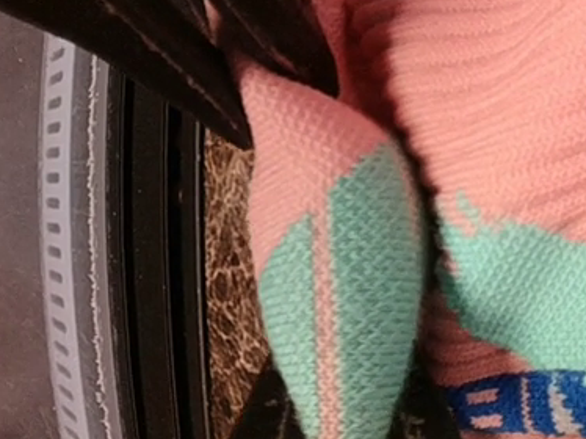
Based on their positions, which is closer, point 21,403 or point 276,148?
point 276,148

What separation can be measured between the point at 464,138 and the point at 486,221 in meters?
0.01

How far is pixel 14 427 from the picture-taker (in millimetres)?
308

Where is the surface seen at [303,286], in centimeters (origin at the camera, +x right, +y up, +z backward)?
(0.1, -0.8, -6.5)

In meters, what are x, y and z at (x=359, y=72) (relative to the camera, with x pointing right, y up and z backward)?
(0.011, 0.025, -0.088)

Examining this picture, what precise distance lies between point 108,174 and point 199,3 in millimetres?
131

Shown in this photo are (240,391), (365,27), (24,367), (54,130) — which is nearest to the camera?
(365,27)

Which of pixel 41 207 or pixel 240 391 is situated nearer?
pixel 240 391

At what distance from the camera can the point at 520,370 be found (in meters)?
0.07

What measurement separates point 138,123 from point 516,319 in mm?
139

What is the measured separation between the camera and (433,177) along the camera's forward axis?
75mm

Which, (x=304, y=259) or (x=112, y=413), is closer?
(x=304, y=259)

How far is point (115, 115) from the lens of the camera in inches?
7.22

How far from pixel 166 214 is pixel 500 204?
0.12 metres

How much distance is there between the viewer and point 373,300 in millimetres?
63

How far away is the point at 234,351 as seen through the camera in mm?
144

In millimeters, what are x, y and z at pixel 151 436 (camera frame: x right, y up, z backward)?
(-53, -80, -183)

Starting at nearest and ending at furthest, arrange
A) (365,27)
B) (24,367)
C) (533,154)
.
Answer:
1. (533,154)
2. (365,27)
3. (24,367)

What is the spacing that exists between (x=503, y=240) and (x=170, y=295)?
121mm

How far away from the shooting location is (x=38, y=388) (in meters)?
0.26

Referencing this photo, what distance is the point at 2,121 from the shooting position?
0.28 m

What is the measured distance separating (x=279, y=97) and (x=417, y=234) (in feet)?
0.09

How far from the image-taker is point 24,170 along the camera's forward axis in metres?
0.25
